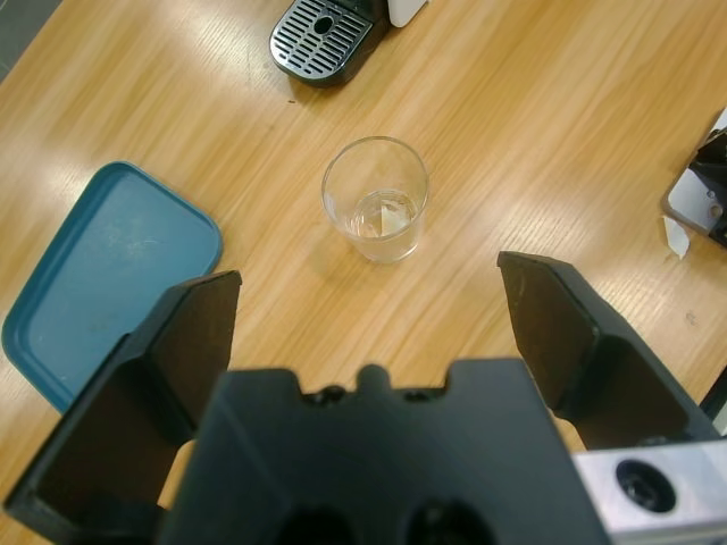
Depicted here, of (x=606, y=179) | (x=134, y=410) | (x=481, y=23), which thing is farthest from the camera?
(x=481, y=23)

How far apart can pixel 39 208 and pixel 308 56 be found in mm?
341

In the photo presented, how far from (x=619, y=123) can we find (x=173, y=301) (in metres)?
0.357

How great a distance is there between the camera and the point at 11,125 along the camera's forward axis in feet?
1.279

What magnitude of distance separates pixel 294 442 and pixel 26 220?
1.657 ft

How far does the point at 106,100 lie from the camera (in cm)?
36.9

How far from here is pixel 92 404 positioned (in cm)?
6.2

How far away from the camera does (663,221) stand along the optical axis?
0.268 metres

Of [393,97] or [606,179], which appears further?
[393,97]

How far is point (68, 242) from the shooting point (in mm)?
349

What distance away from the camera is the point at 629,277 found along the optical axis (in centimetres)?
26.8

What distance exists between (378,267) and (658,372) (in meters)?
0.246

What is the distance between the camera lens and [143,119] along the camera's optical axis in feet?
1.173

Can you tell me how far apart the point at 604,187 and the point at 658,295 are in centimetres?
9.6

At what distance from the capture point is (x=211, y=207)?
1.094 ft

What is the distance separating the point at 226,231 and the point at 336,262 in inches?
4.57

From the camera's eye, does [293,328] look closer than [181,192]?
Yes

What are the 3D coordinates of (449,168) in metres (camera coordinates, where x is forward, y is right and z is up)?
(0.300, 0.070, 0.112)

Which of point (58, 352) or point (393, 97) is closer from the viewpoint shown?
point (393, 97)

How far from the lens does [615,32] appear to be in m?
0.289

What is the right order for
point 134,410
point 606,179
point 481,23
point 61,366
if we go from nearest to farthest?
1. point 134,410
2. point 606,179
3. point 481,23
4. point 61,366

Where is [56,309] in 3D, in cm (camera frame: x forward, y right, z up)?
(34.6, -32.7, -1.5)

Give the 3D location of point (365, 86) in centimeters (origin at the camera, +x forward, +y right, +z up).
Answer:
(32.1, -0.6, 19.8)
